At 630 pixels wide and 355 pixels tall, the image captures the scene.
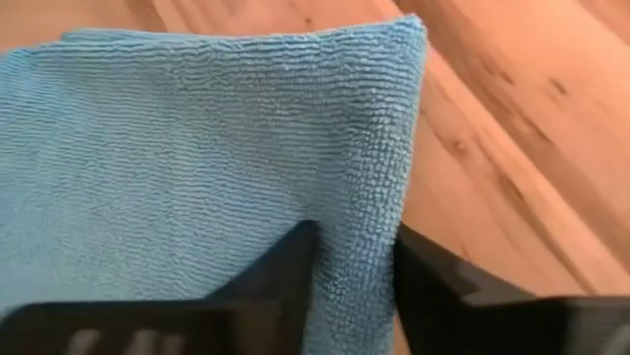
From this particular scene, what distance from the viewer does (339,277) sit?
0.095 m

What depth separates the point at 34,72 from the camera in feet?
0.435

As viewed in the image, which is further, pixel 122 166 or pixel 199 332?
pixel 122 166

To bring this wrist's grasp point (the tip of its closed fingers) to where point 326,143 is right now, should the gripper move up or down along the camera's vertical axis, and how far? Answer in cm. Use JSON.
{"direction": "up", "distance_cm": 2.9}

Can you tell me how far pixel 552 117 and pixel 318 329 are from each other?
0.097 m

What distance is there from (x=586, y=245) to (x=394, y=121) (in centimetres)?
6.5

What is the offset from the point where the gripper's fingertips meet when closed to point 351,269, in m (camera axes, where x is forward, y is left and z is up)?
(-0.016, 0.001, -0.008)

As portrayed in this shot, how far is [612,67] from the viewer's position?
0.312 feet

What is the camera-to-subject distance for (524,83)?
10.1cm

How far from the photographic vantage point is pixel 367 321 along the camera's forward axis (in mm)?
93

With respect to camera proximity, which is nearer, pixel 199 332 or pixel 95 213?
pixel 199 332

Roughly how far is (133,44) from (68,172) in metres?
0.058

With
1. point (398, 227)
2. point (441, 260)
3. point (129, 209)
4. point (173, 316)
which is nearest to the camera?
point (173, 316)

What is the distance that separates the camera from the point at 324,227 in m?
0.099

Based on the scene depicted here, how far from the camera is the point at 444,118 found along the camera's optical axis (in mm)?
106

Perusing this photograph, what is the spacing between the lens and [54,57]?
0.419 feet

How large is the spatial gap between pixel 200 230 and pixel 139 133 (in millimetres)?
46

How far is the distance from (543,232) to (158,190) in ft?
0.423

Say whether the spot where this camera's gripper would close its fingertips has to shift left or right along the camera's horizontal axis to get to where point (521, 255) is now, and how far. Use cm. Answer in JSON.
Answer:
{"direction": "right", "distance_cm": 4.9}

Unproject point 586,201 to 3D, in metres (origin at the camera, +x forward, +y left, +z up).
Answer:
(0.091, -0.077, -0.007)

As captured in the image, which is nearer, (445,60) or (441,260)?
(441,260)

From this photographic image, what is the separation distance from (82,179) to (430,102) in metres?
0.136

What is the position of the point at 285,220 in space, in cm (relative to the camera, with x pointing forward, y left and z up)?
(10.6, 1.1, -1.4)

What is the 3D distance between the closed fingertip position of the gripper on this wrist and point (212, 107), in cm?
6.5

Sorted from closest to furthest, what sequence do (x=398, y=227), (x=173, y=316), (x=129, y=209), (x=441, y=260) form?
(x=173, y=316)
(x=441, y=260)
(x=398, y=227)
(x=129, y=209)

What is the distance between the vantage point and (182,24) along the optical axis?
146 mm

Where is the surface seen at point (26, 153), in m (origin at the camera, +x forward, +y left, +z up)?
(0.131, 0.122, 0.010)
